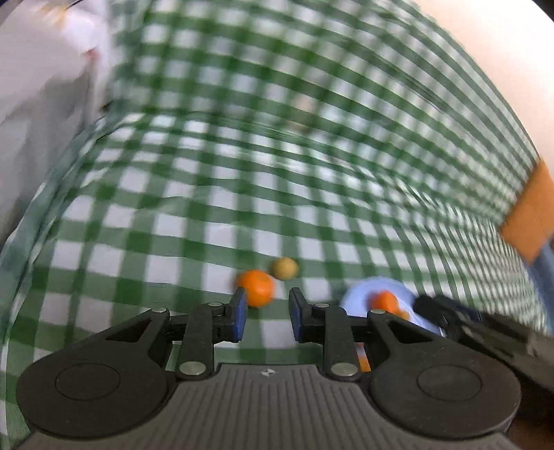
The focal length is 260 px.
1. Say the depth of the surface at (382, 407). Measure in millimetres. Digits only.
43
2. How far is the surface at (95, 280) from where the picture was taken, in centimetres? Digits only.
19.7
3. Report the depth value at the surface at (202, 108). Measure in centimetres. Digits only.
41.3
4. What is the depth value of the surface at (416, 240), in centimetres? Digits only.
44.8
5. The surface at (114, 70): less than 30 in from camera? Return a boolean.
true
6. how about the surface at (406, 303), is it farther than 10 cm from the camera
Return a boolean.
true
